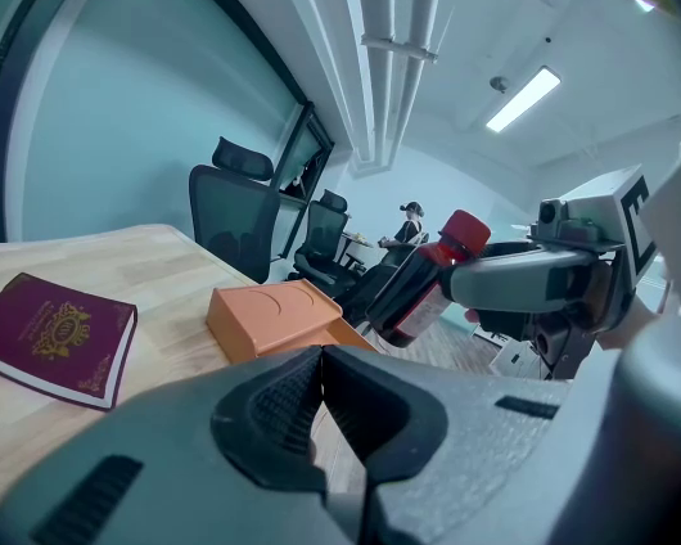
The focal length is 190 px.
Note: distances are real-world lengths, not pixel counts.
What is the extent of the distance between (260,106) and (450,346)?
348.0 centimetres

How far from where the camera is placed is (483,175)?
2.736 metres

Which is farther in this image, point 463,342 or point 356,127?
point 463,342

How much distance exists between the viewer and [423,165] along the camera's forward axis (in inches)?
112.20

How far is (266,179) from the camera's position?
0.944 m

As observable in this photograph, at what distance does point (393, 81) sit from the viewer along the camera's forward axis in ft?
3.580

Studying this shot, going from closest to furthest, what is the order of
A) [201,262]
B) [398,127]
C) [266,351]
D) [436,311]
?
[436,311] → [266,351] → [201,262] → [398,127]

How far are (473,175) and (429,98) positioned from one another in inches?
56.98

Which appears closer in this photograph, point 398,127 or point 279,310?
point 279,310

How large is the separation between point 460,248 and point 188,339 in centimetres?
37.8

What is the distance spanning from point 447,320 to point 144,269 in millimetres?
3964

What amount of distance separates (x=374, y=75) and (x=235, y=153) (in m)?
1.109

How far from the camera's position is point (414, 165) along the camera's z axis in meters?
2.872

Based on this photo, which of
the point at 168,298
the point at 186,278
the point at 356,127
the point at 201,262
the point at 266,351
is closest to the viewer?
the point at 266,351

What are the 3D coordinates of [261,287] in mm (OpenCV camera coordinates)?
(-162, 33, 380)

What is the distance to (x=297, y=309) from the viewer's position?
0.383 meters

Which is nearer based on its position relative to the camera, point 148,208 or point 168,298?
point 168,298

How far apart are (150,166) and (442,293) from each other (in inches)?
44.37

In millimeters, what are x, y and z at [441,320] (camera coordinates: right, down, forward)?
(1835, 892, 3372)

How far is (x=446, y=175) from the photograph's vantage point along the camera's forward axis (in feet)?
9.303

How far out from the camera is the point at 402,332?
0.137m

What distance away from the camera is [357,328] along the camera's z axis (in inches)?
42.94

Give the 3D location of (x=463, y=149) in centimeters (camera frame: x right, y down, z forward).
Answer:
(214.7, -201.7, 267.9)
